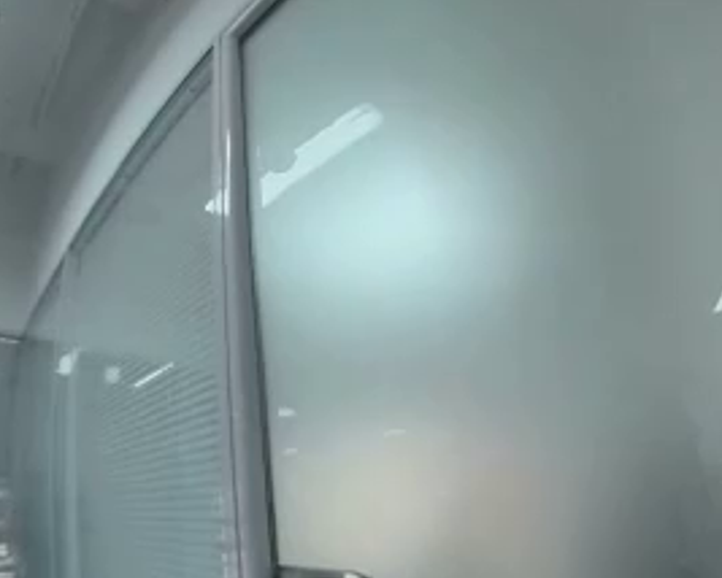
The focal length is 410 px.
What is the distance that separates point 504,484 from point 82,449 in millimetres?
1335

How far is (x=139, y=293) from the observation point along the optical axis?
3.470ft

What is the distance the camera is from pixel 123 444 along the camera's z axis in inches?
36.19

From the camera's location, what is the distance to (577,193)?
45.6 cm

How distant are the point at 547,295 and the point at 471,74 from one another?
33.6cm

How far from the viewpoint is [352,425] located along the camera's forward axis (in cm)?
54.7

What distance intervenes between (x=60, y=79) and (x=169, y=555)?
2803mm

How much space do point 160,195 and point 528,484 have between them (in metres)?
1.15

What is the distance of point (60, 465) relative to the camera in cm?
119.8

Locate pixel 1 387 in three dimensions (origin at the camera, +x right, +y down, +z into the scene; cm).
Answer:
(-226.8, 51.3, 190.7)

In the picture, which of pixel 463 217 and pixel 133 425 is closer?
pixel 463 217

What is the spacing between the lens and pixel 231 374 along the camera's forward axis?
68.9 cm

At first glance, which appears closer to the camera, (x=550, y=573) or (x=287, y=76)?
(x=550, y=573)

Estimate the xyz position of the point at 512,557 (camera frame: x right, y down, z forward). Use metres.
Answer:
(0.176, 0.270, 0.373)

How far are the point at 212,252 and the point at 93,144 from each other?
1.60 metres

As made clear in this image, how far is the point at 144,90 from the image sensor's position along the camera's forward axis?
1.50 metres

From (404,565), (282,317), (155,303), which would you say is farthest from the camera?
(155,303)

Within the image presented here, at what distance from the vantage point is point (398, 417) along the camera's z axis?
51.0 cm

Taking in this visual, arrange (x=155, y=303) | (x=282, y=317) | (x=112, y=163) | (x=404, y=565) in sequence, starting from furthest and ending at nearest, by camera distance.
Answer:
(x=112, y=163) → (x=155, y=303) → (x=282, y=317) → (x=404, y=565)

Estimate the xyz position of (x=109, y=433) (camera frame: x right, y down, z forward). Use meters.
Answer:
(-0.729, 0.400, 0.983)

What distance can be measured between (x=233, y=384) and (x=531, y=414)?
18.94 inches

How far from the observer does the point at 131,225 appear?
1220mm
